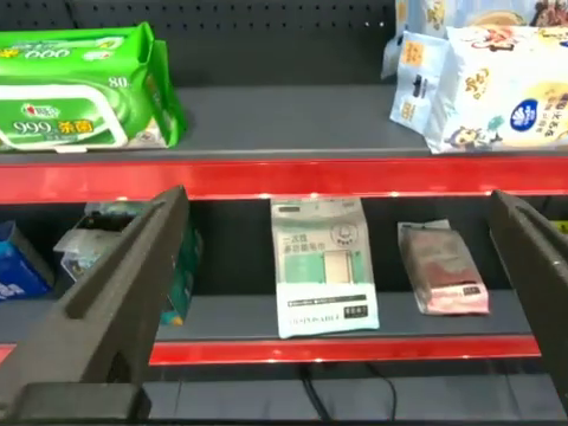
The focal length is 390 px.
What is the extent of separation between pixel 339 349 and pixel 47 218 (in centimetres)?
61.9

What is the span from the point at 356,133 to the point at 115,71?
0.750 feet

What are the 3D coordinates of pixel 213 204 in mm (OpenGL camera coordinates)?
(-148, 18, -850)

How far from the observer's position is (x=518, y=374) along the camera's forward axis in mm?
958

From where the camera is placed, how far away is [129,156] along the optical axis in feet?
1.28

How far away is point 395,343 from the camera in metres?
0.65

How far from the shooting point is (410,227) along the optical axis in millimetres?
792

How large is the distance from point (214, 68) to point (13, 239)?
431 millimetres

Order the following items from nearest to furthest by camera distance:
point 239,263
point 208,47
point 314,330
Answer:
point 208,47, point 314,330, point 239,263

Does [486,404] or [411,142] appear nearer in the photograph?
[411,142]

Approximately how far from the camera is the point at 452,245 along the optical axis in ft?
2.44

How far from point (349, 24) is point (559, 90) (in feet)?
1.05

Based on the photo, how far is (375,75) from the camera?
0.49 m

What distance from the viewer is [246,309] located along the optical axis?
2.292 ft

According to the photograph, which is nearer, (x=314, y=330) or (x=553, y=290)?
(x=553, y=290)

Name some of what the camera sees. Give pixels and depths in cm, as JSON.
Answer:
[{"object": "green pack", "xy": [51, 88], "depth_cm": 33.4}, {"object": "white pack", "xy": [536, 88], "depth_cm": 33.1}]

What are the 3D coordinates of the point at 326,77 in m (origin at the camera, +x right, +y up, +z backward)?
(0.054, 0.170, -0.491)

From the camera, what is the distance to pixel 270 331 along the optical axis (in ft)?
2.18
